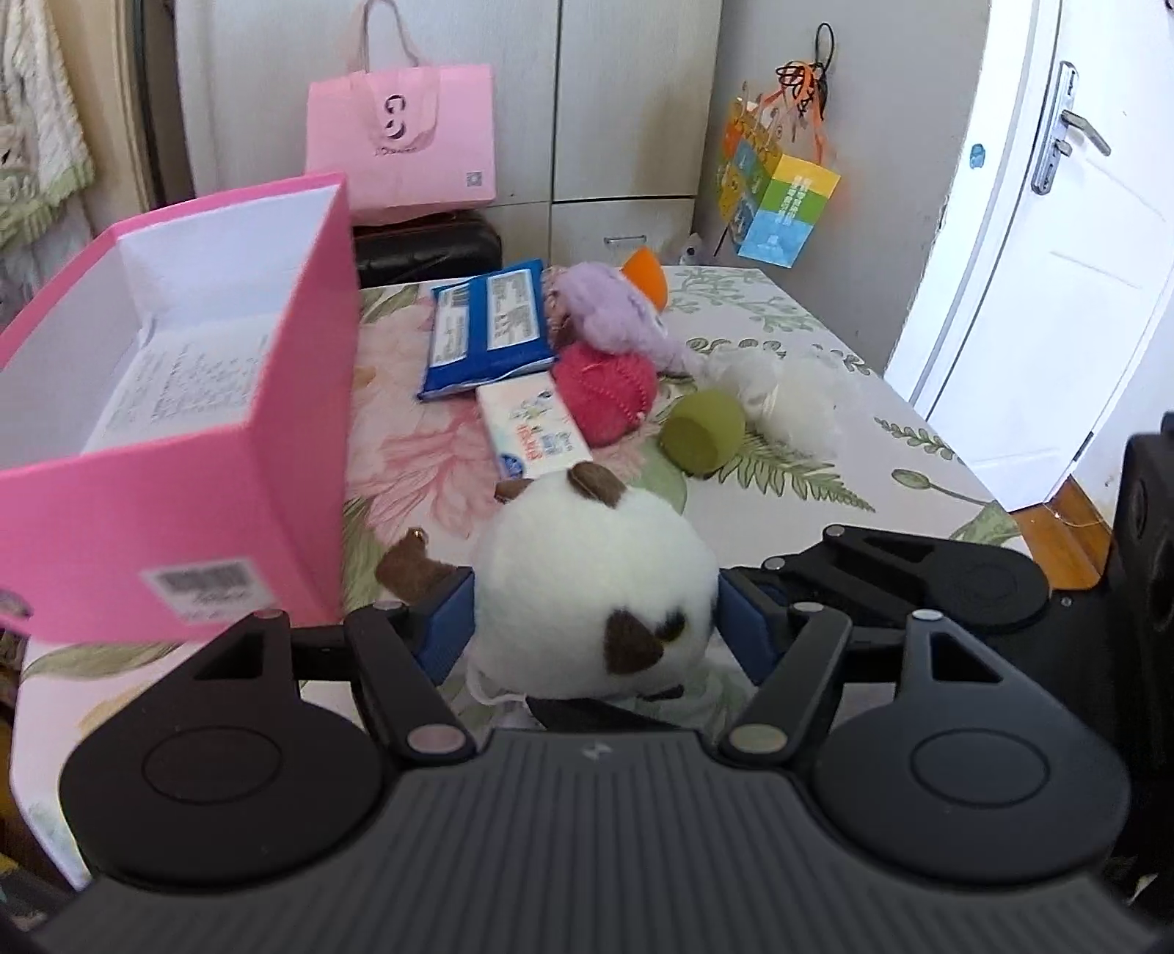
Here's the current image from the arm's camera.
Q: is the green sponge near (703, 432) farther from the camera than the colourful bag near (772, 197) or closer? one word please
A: closer
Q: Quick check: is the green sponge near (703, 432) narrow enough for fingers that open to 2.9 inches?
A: Yes.
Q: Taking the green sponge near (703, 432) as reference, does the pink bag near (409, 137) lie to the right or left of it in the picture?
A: left
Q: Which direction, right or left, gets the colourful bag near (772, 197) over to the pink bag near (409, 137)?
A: left
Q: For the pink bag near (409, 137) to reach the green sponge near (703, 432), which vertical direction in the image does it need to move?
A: down
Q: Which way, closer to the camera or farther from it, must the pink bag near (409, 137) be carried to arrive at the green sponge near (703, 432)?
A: closer
